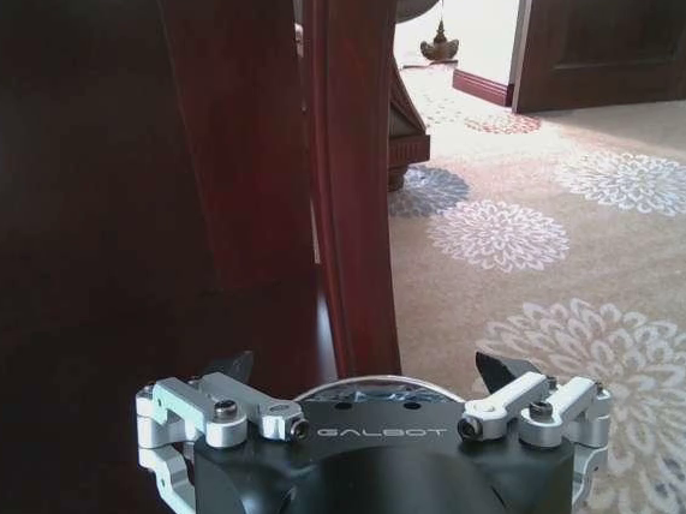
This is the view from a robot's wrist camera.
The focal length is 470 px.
Of the two, the point at (612, 6) and the point at (16, 363), which is closest to the camera? Answer: The point at (16, 363).
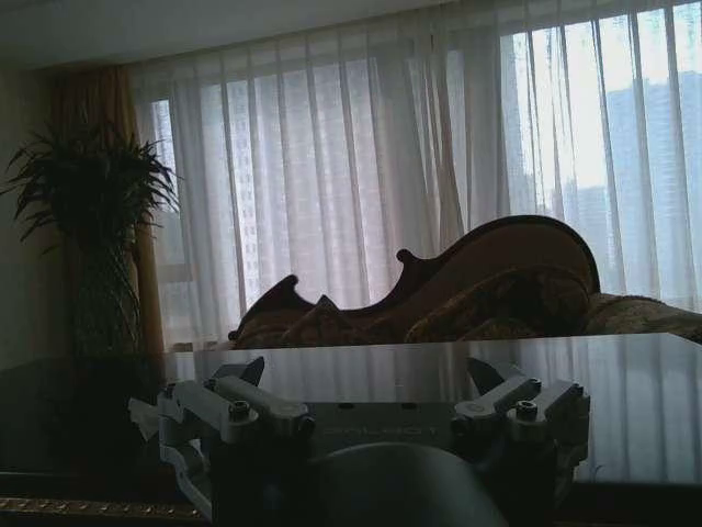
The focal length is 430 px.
Of the two, the point at (487, 27) and the point at (167, 144), which is closest to the camera? Answer: The point at (487, 27).
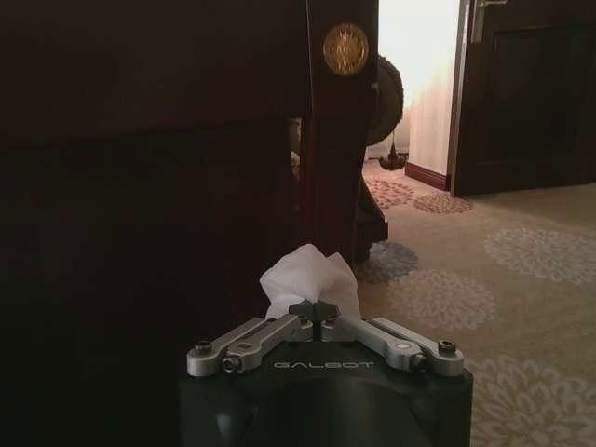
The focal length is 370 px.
Of the two, the point at (209, 236) and the point at (441, 293), which is closest to the camera? Answer: The point at (209, 236).
